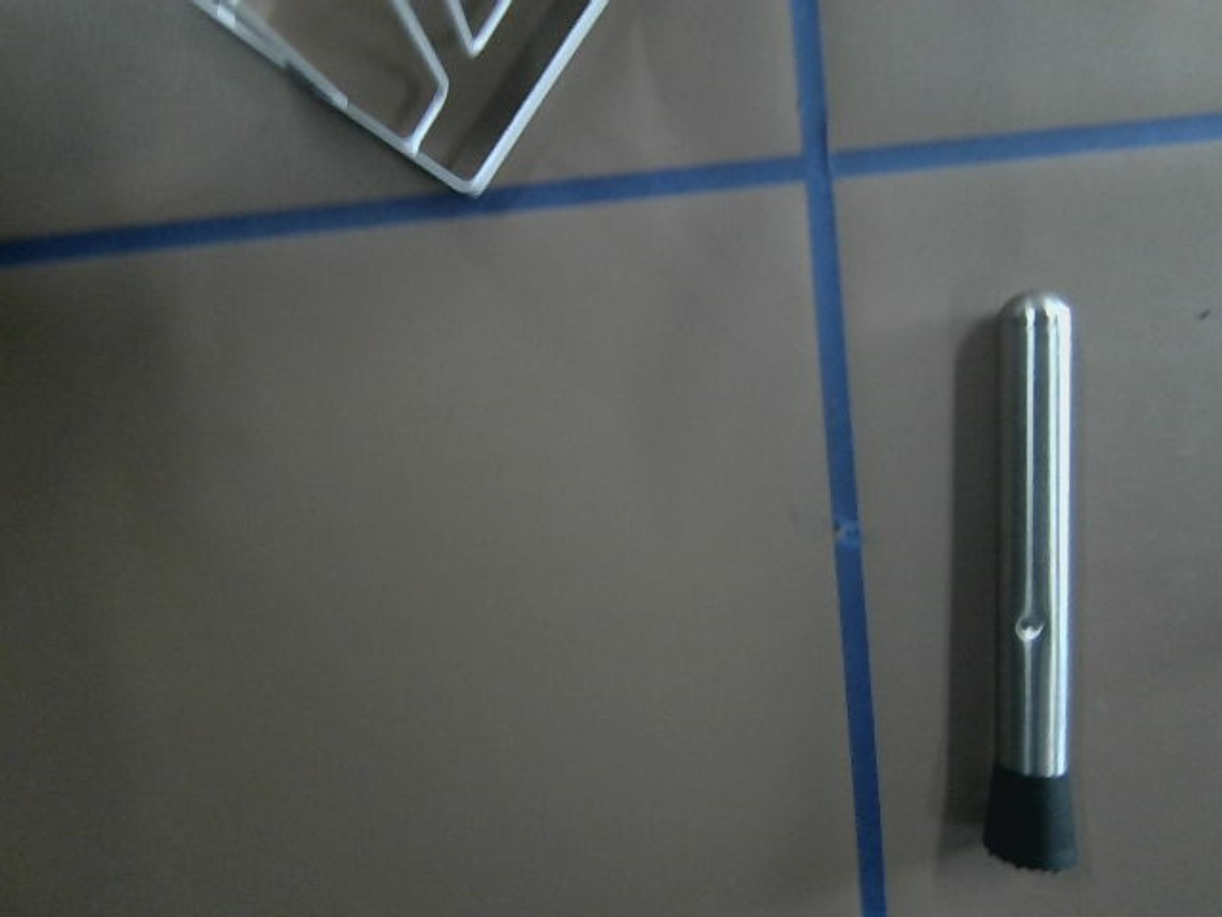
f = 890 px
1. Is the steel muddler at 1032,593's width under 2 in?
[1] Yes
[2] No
1
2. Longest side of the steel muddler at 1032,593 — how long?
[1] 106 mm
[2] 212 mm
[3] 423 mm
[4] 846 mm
2
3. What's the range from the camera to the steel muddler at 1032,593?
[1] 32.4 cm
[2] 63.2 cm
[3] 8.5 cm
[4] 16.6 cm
1
